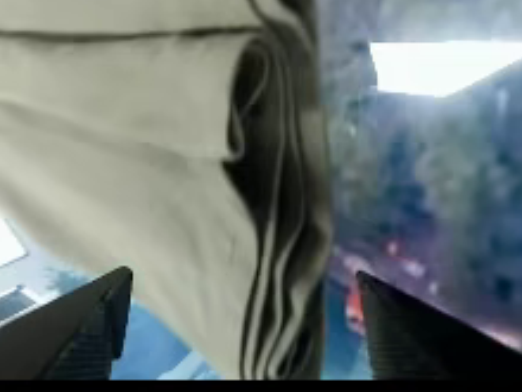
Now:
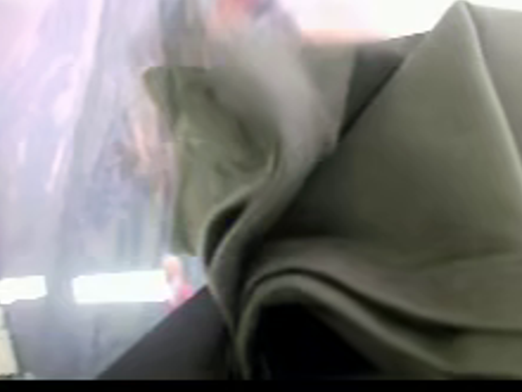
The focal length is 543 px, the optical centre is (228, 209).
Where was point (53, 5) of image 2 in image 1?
out of view
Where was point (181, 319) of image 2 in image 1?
on the gripper
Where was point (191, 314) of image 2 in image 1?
on the gripper
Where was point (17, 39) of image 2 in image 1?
out of view
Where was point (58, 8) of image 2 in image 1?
out of view
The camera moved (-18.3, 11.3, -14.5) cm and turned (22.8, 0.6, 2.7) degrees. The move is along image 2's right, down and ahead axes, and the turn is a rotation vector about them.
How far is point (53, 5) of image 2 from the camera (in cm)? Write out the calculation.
In image 1: out of view, so can't triangulate
Depth ≈ 70.1 cm
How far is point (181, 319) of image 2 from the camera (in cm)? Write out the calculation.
In image 1: it moves with the camera, so can't triangulate
Depth ≈ 12.4 cm
